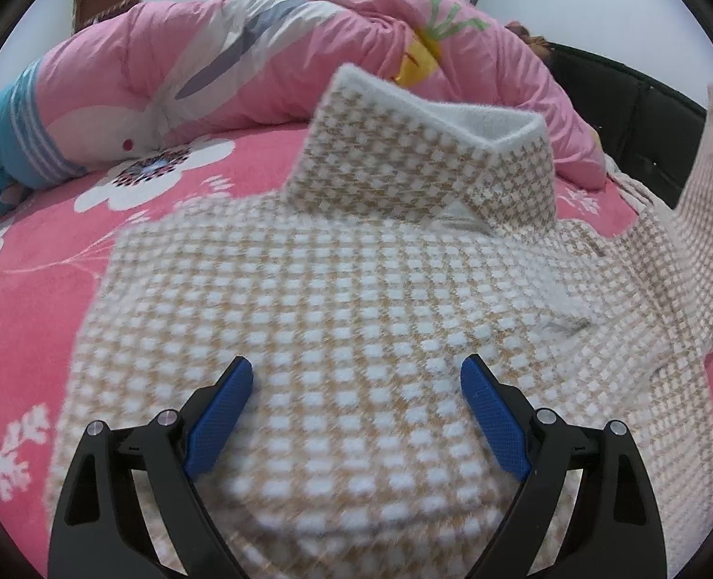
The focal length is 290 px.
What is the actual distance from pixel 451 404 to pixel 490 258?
0.342 ft

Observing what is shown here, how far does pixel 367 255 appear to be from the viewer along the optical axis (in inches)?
6.66

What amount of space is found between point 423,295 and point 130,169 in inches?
17.36

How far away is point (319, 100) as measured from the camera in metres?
0.367

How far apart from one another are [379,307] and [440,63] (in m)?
0.418

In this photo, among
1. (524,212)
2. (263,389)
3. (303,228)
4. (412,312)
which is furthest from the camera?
(524,212)

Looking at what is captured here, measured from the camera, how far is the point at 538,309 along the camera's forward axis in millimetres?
140

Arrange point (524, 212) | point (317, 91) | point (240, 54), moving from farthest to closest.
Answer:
point (317, 91), point (240, 54), point (524, 212)

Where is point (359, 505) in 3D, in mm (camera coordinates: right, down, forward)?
(1, 75, 80)

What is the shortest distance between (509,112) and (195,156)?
37.2 cm

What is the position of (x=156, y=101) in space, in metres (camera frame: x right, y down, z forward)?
(-0.312, -0.290, 0.290)

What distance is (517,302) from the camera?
144 mm

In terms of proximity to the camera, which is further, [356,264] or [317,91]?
[317,91]

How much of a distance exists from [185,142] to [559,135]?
64.5 cm

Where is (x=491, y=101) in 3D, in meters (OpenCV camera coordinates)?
(0.236, -0.327, 0.381)

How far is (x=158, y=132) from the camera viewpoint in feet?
1.097

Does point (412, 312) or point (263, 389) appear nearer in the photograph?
point (263, 389)

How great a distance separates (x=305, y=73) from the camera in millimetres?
320

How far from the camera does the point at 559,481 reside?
1.71 inches

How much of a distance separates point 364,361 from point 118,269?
0.168 metres

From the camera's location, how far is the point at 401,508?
78mm

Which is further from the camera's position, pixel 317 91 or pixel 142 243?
pixel 317 91

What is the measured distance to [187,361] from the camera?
0.371ft
